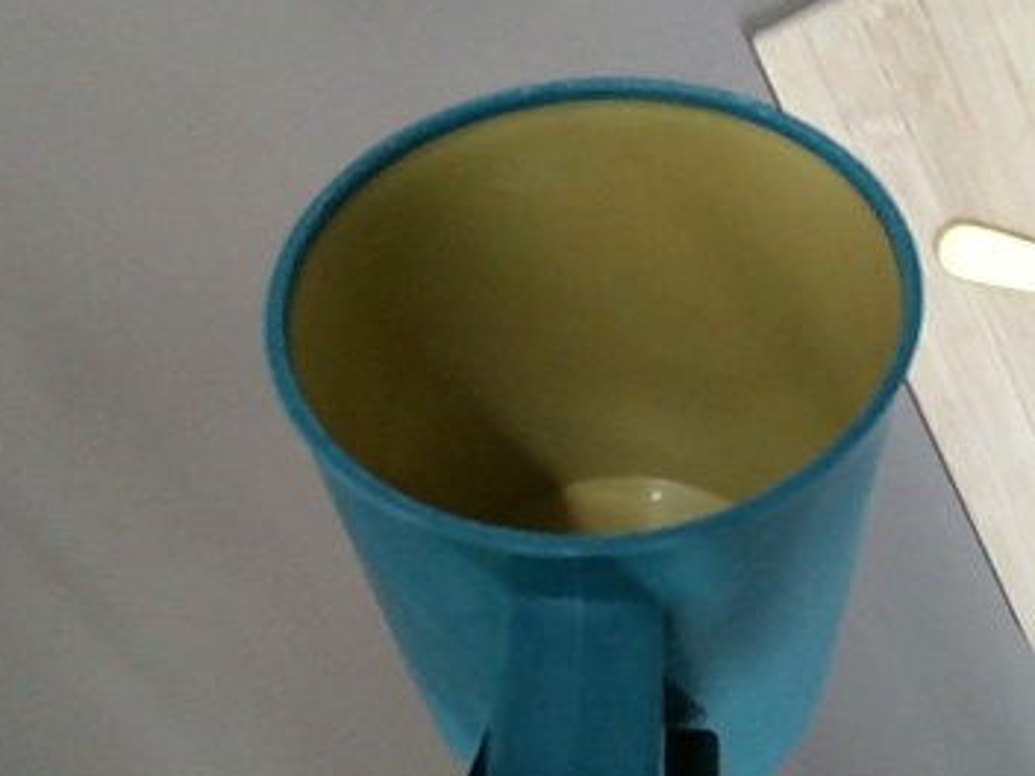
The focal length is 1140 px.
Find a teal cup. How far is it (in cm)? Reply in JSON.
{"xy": [592, 327], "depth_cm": 19.3}
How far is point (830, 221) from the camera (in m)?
0.16
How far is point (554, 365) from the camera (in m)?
0.20
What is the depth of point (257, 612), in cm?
58.6
